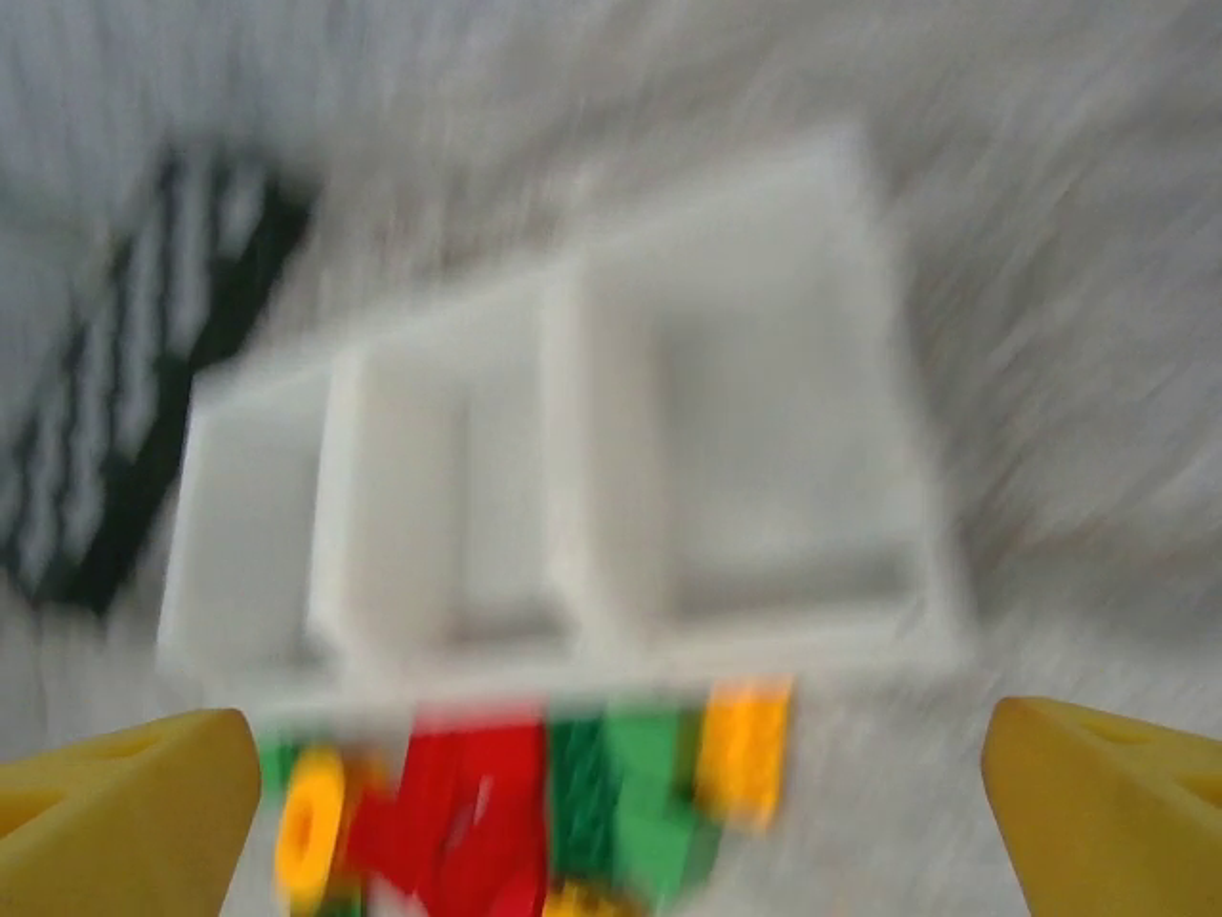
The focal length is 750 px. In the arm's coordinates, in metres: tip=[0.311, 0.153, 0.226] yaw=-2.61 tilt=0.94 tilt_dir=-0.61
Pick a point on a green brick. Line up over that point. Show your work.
Green brick: at (652, 740)
Where the gripper would land: (917, 745)
Offset right in the image ~ -0.088 m
Offset up in the image ~ 0.004 m
Image right, in the arm's axes = (cos(yaw), sin(yaw)) = (cos(-2.61), sin(-2.61)) = (-0.862, -0.507)
Image up, in the arm's axes = (-sin(yaw), cos(yaw)) = (0.507, -0.862)
Move = offset right * image right + offset up * image up = -0.088 * (-0.862, -0.507) + 0.004 * (0.507, -0.862) = (0.078, 0.041) m
Target = tip + move = (0.311, 0.153) + (0.078, 0.041) = (0.389, 0.194) m
Distance to move = sqrt(0.078**2 + 0.041**2) = 0.088 m
Lined up to begin with (within 0.02 m)? 0.088 >= 0.02, so no
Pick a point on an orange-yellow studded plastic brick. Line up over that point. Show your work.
Orange-yellow studded plastic brick: at (739, 765)
Where the gripper would land: (917, 745)
Offset right in the image ~ -0.061 m
Offset up in the image ~ -0.005 m
Image right, in the arm's axes = (cos(yaw), sin(yaw)) = (cos(-2.61), sin(-2.61)) = (-0.862, -0.507)
Image up, in the arm's axes = (-sin(yaw), cos(yaw)) = (0.507, -0.862)
Move = offset right * image right + offset up * image up = -0.061 * (-0.862, -0.507) + (-0.005) * (0.507, -0.862) = (0.050, 0.035) m
Target = tip + move = (0.311, 0.153) + (0.050, 0.035) = (0.361, 0.188) m
Distance to move = sqrt(0.050**2 + 0.035**2) = 0.061 m
Lined up to begin with (within 0.02 m)? 0.061 >= 0.02, so no
